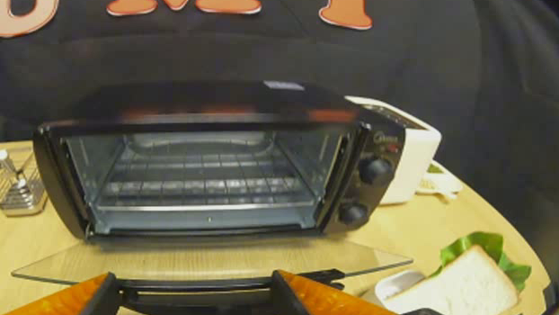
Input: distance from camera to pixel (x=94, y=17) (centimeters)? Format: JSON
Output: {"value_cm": 53.2}
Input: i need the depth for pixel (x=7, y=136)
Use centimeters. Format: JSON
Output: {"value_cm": 59.6}
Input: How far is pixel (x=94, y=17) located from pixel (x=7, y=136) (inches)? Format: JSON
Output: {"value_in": 19.0}
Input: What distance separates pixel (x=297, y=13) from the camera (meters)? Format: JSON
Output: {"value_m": 0.636}
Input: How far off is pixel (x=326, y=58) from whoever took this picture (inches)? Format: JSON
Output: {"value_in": 27.7}
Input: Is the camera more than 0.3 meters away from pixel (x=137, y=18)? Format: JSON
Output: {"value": true}
